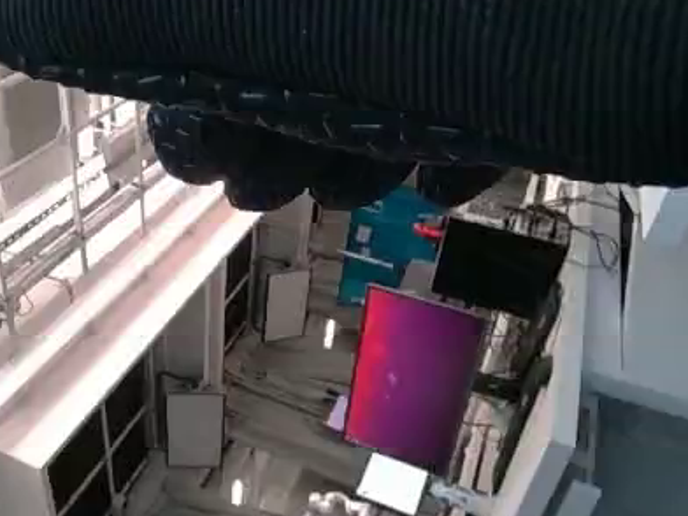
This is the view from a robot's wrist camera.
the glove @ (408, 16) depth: 63 mm
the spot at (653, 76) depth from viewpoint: 59 mm
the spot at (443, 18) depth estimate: 63 mm
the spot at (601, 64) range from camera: 60 mm
